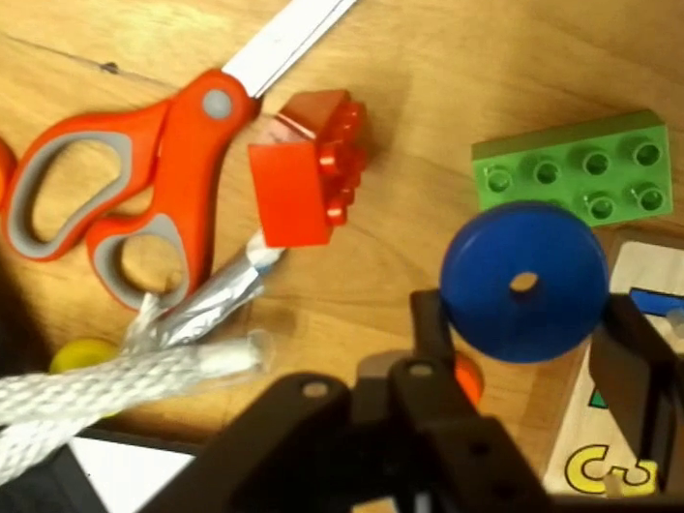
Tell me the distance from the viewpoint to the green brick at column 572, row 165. 0.233 m
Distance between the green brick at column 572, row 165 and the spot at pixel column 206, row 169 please 0.131 m
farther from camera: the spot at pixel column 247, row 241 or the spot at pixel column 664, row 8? The spot at pixel column 247, row 241
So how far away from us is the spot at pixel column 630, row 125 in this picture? 0.231 m
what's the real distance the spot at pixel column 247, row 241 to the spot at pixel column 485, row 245 0.153 m
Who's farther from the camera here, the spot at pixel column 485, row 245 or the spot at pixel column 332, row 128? The spot at pixel column 332, row 128
